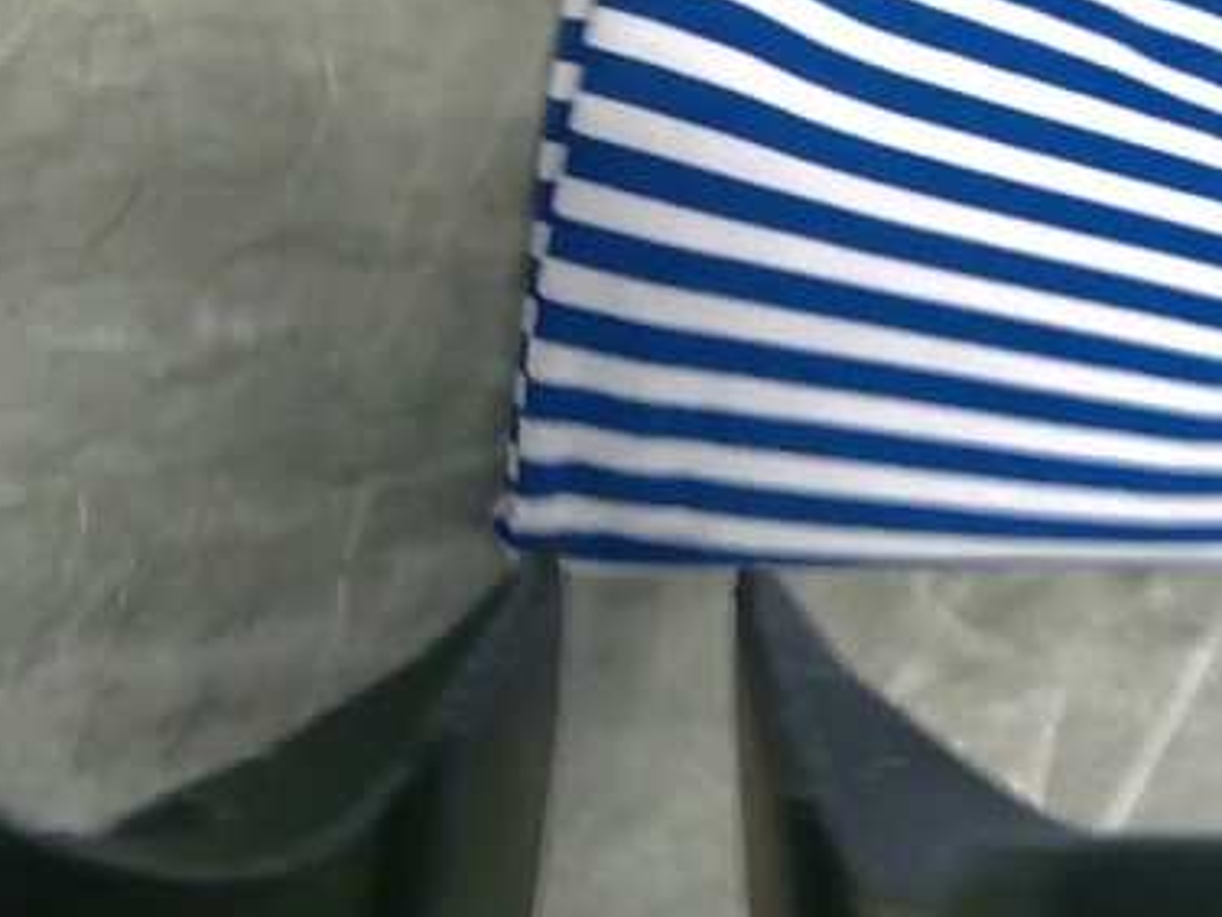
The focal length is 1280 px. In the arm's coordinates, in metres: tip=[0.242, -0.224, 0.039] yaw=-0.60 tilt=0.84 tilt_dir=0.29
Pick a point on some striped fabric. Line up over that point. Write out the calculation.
Striped fabric: pixel (1061, 30)
Spot straight below the gripper: (549, 530)
Offset right in the image: about 0.080 m
Offset up in the image: about 0.066 m
Image right, in the arm's axes = (cos(yaw), sin(yaw)) = (cos(-0.60), sin(-0.60)) = (0.825, -0.565)
Image up, in the arm's axes = (-sin(yaw), cos(yaw)) = (0.565, 0.825)
Move = offset right * image right + offset up * image up = 0.080 * (0.825, -0.565) + 0.066 * (0.565, 0.825) = (0.103, 0.009) m
Goal = tip + move = (0.242, -0.224) + (0.103, 0.009) = (0.345, -0.215) m
Length of the move = sqrt(0.103^2 + 0.009^2) = 0.103 m
Lined up before the move (within 0.02 m)? 0.103 >= 0.02, so no
